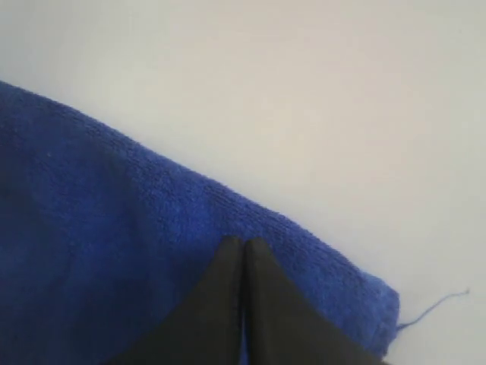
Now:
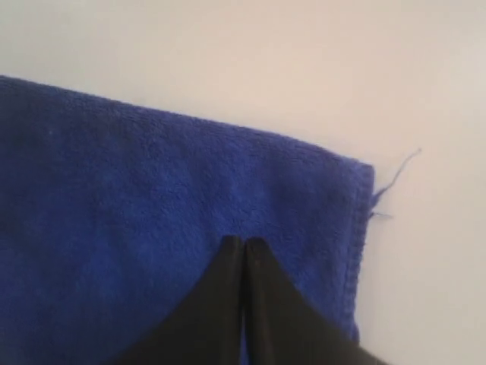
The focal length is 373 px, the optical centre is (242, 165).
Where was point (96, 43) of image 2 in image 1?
[132, 10]
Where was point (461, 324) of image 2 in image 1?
out of view
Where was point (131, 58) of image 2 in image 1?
[170, 33]
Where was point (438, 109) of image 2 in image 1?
out of view
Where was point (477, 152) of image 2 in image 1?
out of view
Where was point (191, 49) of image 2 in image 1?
[241, 33]
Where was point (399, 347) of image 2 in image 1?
out of view
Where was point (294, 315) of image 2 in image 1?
on the gripper
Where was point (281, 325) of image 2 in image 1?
on the gripper
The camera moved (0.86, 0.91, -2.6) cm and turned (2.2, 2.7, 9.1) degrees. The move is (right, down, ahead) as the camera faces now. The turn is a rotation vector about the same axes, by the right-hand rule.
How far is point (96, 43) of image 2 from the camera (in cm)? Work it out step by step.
Match in image 1: (132, 10)
Lens distortion: small
Without the rotation = (132, 10) rotated by (-2.2, -2.7, -9.1) degrees = (92, 45)
Disparity in x = 92 - 96 = -4 px, too small to triangulate
Depth: about 18.1 cm
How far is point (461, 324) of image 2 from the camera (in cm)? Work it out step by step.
Match in image 1: out of view, so can't triangulate
Depth: about 15.3 cm
